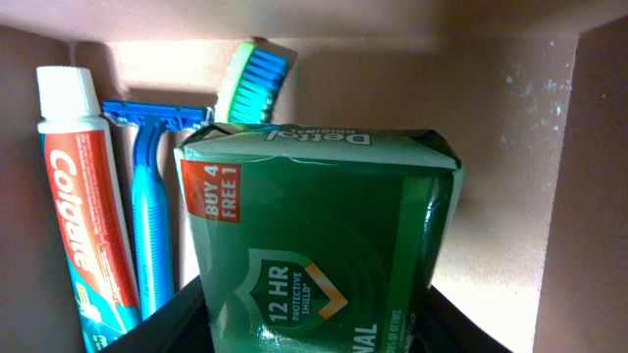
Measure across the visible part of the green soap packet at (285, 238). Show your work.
True size: about 4.8 cm
Edges: (193, 238), (443, 238)
Size in the image = 443 - 193 = 250 px
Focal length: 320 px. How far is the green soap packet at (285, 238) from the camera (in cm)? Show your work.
Distance from the camera = focal length * true size / size in the image = 320 * 4.8 / 250 = 6.1 cm
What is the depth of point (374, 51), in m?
0.11
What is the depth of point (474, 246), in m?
0.12
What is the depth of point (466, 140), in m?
0.11
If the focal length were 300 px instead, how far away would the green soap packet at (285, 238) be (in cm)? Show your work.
Distance from the camera = focal length * true size / size in the image = 300 * 4.8 / 250 = 5.8 cm
